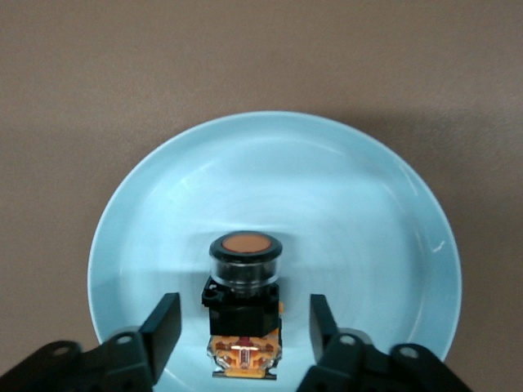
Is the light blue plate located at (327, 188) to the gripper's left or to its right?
I'm going with right.
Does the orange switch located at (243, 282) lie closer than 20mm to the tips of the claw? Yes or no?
no
